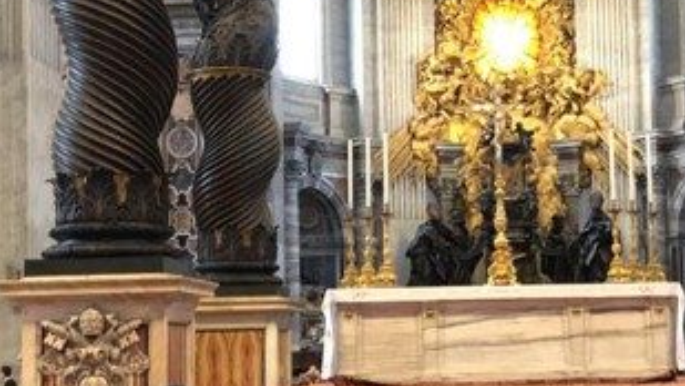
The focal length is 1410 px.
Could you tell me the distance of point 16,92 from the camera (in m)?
17.7

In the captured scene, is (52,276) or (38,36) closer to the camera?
(52,276)

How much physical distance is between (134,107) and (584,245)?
59.1ft

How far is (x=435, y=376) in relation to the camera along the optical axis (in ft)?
32.1

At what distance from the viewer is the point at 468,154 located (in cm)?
2499

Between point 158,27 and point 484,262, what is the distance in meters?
17.6

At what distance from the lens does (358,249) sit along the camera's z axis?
2420 centimetres

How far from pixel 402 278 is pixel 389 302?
16963mm

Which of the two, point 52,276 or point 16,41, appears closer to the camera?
point 52,276

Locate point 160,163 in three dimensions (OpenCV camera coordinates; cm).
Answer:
(-93, -15, 739)

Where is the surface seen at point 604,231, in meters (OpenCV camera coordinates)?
(4.52, 0.66, 24.16)

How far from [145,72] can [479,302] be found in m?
3.47

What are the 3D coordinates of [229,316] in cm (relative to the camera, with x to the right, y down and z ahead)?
(-79, 87, 1002)

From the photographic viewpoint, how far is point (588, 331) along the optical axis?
979 cm

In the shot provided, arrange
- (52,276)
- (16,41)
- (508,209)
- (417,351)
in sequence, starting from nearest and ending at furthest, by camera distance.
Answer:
(52,276) → (417,351) → (16,41) → (508,209)

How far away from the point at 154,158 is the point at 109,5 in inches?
31.0

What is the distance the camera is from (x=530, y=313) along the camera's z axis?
9.77 meters

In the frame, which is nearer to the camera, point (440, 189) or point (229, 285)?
point (229, 285)

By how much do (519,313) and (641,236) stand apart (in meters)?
14.6

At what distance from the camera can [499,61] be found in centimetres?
2864

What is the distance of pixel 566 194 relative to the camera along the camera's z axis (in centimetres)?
2678

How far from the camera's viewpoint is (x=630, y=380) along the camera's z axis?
31.5 feet

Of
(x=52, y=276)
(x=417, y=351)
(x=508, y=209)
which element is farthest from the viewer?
(x=508, y=209)
